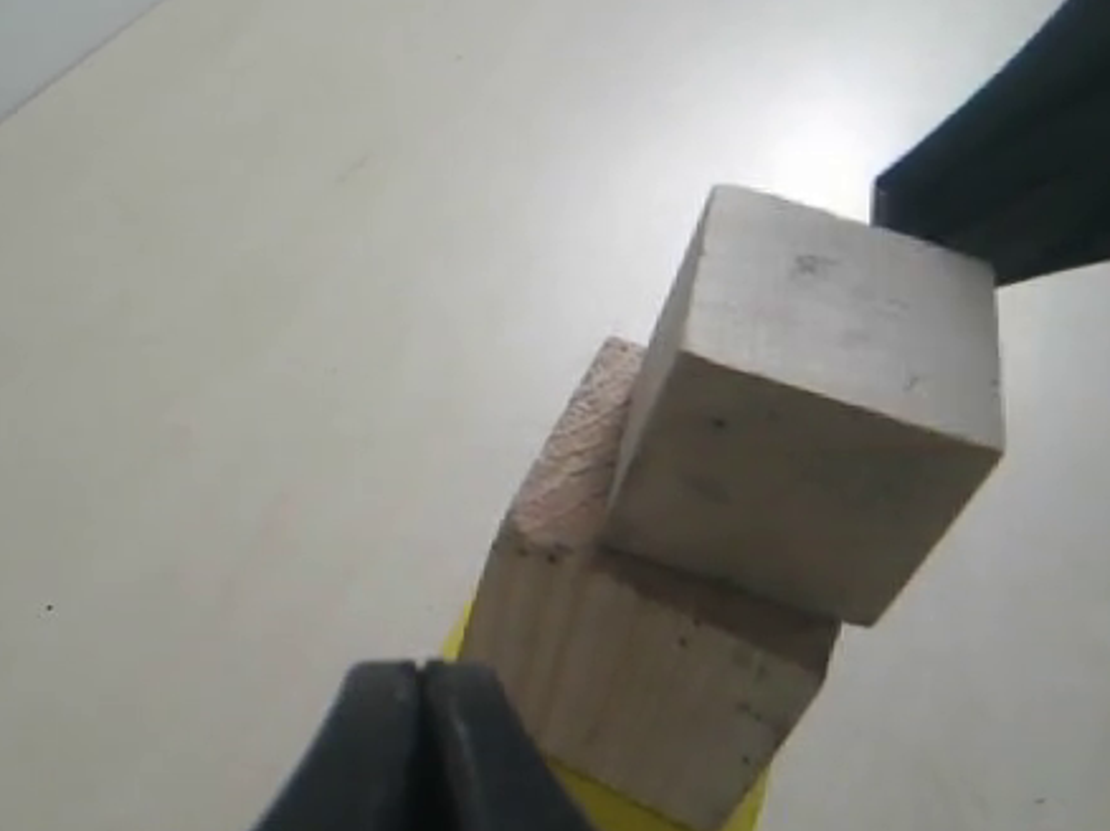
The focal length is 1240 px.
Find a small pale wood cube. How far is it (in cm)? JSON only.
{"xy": [814, 429], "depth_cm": 15.5}
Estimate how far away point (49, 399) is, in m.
0.436
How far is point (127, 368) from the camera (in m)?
0.451
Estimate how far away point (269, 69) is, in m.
0.603
